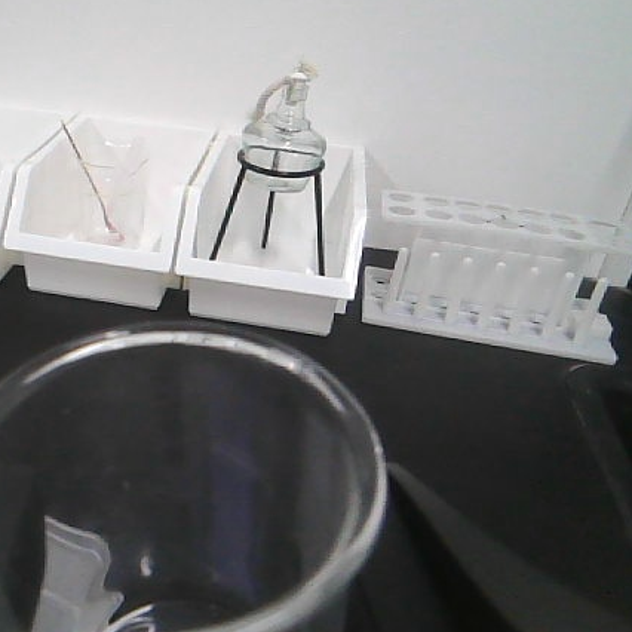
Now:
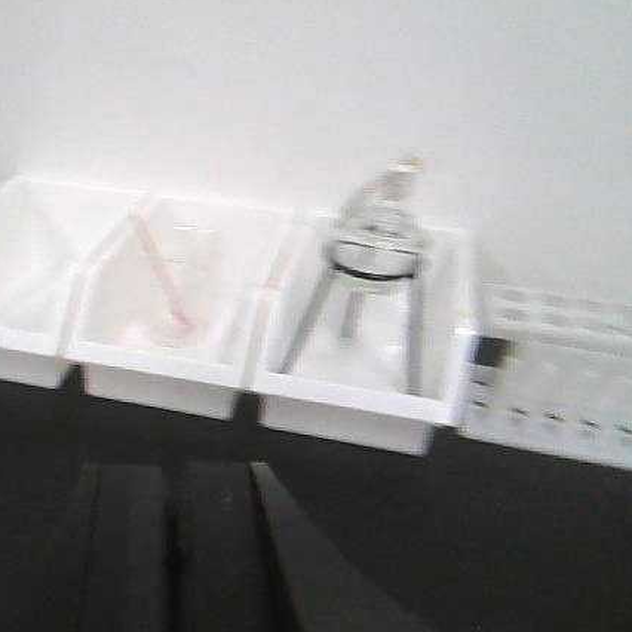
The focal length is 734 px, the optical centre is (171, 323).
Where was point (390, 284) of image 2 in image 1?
[293, 180]
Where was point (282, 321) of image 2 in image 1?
[204, 216]
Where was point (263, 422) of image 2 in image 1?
[188, 310]
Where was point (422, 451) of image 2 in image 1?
[326, 332]
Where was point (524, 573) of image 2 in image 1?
[407, 415]
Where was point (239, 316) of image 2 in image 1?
[167, 227]
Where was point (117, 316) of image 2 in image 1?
[54, 219]
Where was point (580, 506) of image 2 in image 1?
[457, 369]
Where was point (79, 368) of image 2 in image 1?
[18, 269]
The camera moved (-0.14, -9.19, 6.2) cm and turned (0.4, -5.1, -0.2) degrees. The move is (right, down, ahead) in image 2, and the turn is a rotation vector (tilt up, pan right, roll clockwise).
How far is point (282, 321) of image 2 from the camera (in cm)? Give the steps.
Match in image 1: (204, 216)
Lens distortion: small
Without the rotation = (204, 216) rotated by (-0.4, 5.1, 0.2) degrees = (270, 221)
Parallax in y = 221 - 321 = -100 px
Pixels from centre = 221 - 323 = -102 px
Depth = (focal length * move down - pixels from centre * move ahead) / parallax = (734 * (-9.19) - (-102) * 6.2) / (-100) = (-6745.46 - (-632.4)) / (-100) = -6113.06 / (-100) = 61.1 cm
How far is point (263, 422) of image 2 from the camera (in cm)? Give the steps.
Match in image 1: (188, 310)
Lens distortion: small
Without the rotation = (188, 310) rotated by (-0.4, 5.1, 0.2) degrees = (254, 315)
Parallax in y = 315 - 422 = -107 px
Pixels from centre = 315 - 323 = -8 px
Depth = (focal length * move down - pixels from centre * move ahead) / parallax = (734 * (-9.19) - (-8) * 6.2) / (-107) = (-6745.46 - (-49.6)) / (-107) = -6695.86 / (-107) = 62.6 cm
